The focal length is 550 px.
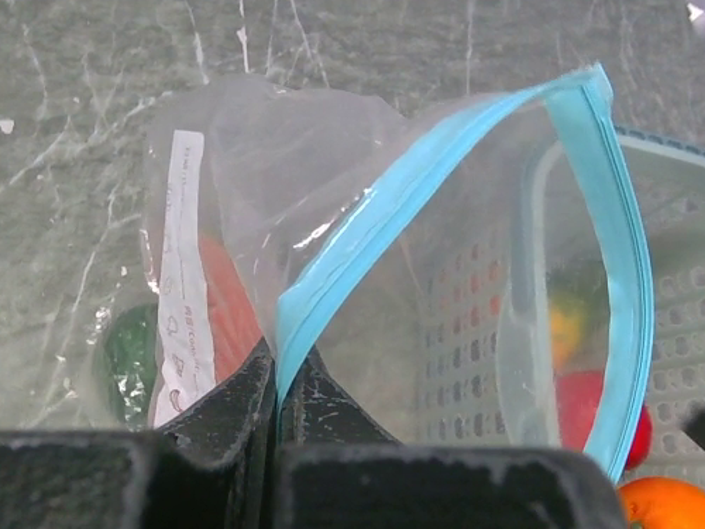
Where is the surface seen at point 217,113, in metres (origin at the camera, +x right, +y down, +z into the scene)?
(-0.105, -0.117, 0.423)

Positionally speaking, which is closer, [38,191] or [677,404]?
[38,191]

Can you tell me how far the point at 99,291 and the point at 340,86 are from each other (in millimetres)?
271

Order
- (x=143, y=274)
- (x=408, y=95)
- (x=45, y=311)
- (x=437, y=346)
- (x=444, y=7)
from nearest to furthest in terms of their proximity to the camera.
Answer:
(x=45, y=311) → (x=143, y=274) → (x=437, y=346) → (x=408, y=95) → (x=444, y=7)

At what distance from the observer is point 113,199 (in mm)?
385

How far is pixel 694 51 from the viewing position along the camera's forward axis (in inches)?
28.66

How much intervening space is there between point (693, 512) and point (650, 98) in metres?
0.500

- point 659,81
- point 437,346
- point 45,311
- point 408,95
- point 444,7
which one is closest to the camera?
point 45,311

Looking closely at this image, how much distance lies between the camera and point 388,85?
51.8 centimetres

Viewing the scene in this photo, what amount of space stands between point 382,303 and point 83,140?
0.838 feet

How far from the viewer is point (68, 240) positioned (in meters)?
0.363

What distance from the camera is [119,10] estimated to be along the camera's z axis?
0.439 m

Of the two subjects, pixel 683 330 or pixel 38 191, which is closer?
pixel 38 191

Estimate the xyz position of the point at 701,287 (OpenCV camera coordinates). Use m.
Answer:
(0.242, 0.016, 0.399)

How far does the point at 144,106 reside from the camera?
1.373 feet

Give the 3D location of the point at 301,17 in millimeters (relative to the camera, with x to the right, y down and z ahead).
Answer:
(-48, -226, 507)

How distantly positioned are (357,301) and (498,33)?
1.170 ft

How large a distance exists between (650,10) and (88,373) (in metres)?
0.771

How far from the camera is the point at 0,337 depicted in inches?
12.92

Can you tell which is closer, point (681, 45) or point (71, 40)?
point (71, 40)

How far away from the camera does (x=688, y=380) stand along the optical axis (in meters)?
0.398

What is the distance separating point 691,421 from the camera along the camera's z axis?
204mm

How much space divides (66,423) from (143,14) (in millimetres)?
327
